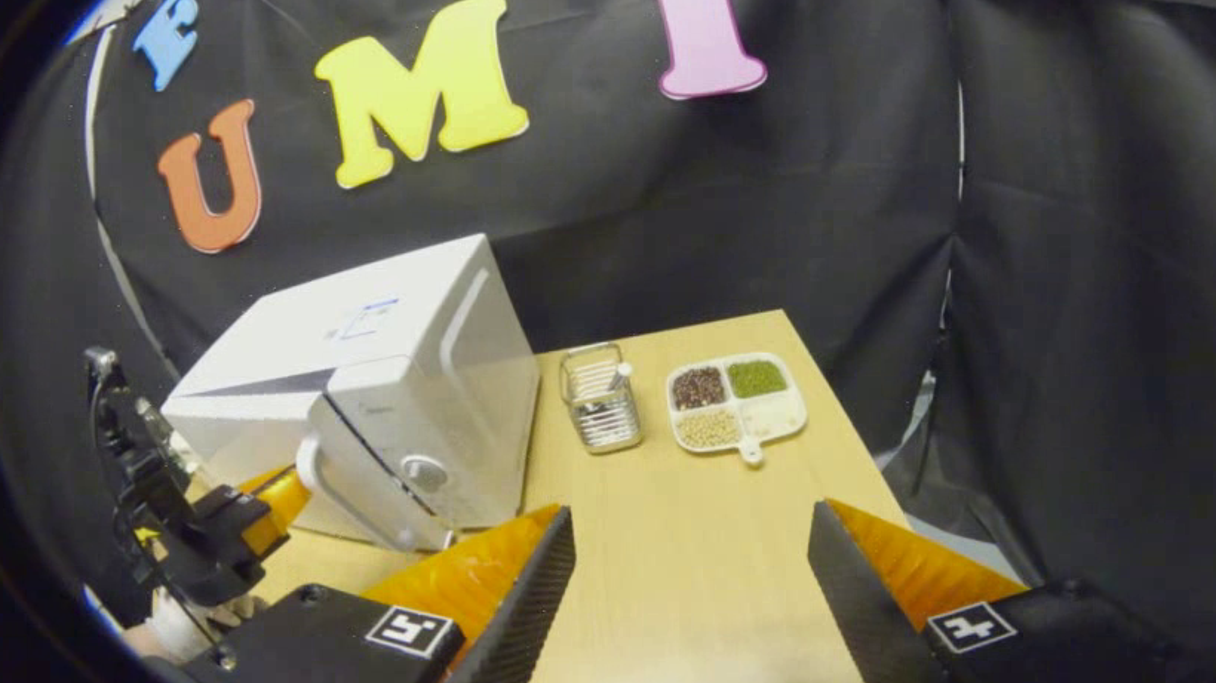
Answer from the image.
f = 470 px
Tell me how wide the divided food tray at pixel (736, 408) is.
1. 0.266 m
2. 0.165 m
2. 0.165 m
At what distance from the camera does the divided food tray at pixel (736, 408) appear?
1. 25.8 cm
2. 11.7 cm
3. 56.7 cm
3. 56.7 cm
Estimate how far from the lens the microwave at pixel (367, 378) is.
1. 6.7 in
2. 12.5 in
2. 12.5 in
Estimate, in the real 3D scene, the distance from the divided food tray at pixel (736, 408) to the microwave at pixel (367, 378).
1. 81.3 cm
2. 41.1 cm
2. 41.1 cm
